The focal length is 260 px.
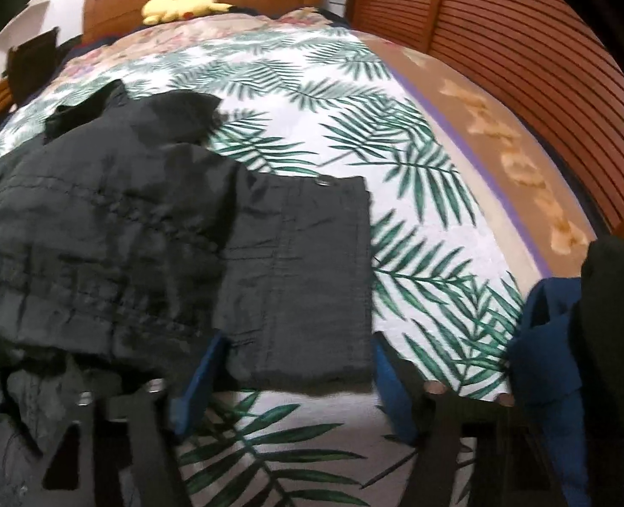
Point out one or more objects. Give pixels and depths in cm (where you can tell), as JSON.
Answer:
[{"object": "blue cloth", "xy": [545, 347]}, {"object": "cuff", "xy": [302, 274], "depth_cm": 13.0}]

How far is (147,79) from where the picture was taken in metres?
0.307

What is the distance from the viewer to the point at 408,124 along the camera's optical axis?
0.208 meters

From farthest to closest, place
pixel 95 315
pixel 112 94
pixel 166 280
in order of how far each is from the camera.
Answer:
pixel 112 94 → pixel 166 280 → pixel 95 315

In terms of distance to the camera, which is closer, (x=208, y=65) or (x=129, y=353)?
(x=129, y=353)

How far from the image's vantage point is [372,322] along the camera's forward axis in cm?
11.5

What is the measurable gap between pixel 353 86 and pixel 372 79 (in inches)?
1.16

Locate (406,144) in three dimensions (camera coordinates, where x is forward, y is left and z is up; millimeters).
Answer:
(196, -80, 91)

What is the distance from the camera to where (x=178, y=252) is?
0.113 meters

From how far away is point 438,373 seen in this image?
4.19 inches

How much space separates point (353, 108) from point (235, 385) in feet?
0.801

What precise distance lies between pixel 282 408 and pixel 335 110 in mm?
241

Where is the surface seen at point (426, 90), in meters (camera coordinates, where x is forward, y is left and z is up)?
(0.237, -0.132, 0.187)

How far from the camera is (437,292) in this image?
13.0 centimetres

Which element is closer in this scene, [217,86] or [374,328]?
[374,328]

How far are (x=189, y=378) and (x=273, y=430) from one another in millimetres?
44

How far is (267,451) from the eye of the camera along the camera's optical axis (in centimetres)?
8.4

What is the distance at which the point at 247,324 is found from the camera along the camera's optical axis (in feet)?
0.372
